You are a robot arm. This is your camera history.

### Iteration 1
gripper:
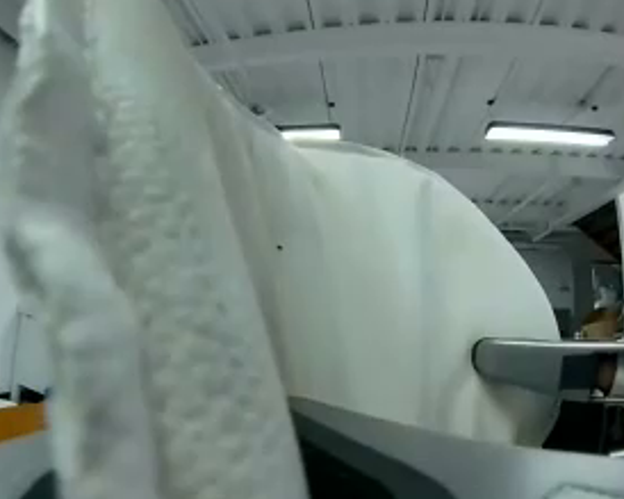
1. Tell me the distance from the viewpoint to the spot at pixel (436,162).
378 cm
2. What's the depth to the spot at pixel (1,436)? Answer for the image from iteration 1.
89 cm
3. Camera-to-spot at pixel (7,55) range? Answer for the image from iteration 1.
162 cm

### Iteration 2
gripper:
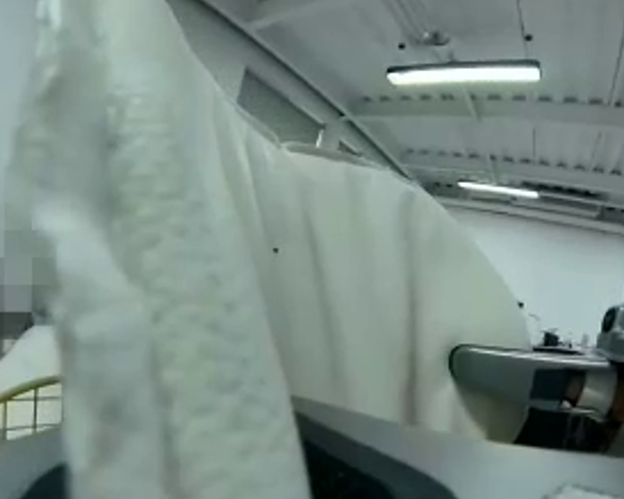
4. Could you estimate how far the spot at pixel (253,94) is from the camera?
301 cm
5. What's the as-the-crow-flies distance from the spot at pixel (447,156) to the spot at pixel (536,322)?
284 cm
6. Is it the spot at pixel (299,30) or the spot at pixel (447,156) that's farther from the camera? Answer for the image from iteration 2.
the spot at pixel (447,156)
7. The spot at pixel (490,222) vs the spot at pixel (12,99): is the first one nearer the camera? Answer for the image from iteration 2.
no
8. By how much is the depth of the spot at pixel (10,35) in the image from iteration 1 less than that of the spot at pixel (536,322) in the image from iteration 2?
347 cm
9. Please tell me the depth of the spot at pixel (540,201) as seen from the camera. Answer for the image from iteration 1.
459 cm
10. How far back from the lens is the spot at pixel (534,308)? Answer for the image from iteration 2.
509 cm
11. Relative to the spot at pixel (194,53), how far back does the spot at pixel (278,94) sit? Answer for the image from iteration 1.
67 cm
